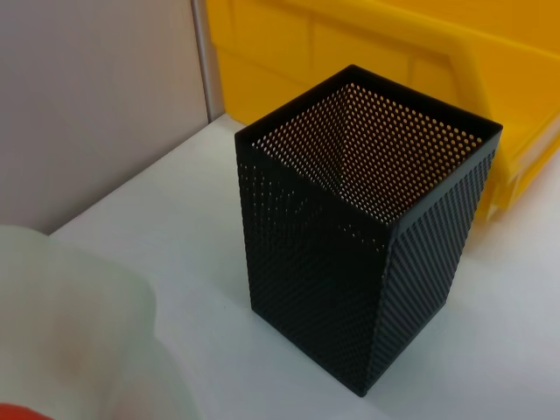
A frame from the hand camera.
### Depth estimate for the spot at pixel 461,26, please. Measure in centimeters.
35.9

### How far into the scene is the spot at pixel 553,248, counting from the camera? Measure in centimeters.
29.5

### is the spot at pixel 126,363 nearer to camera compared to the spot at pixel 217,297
Yes.

